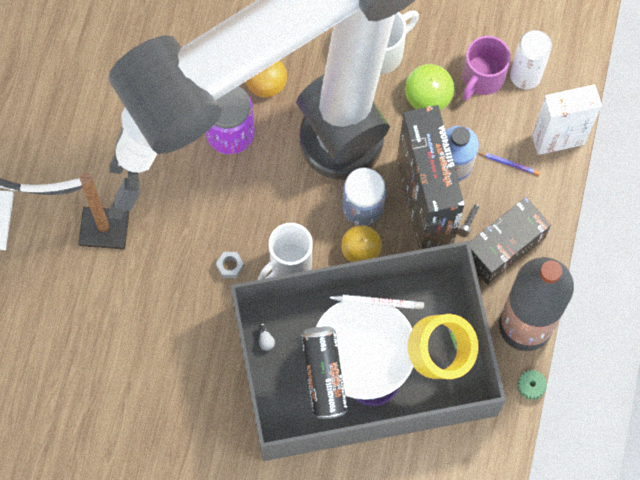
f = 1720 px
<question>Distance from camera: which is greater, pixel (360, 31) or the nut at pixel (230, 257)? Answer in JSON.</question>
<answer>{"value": "nut at pixel (230, 257)"}</answer>
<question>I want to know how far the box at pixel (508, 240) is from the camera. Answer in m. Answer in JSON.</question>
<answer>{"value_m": 2.75}</answer>
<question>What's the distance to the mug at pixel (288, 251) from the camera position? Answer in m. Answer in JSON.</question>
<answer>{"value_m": 2.82}</answer>
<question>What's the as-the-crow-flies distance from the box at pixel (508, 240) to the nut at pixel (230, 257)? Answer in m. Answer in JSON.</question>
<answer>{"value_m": 0.45}</answer>
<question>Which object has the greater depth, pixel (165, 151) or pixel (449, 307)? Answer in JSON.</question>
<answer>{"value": "pixel (449, 307)"}</answer>
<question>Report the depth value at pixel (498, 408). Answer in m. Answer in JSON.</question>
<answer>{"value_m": 2.68}</answer>
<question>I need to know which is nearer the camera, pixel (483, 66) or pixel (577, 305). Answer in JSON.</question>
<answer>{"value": "pixel (483, 66)"}</answer>
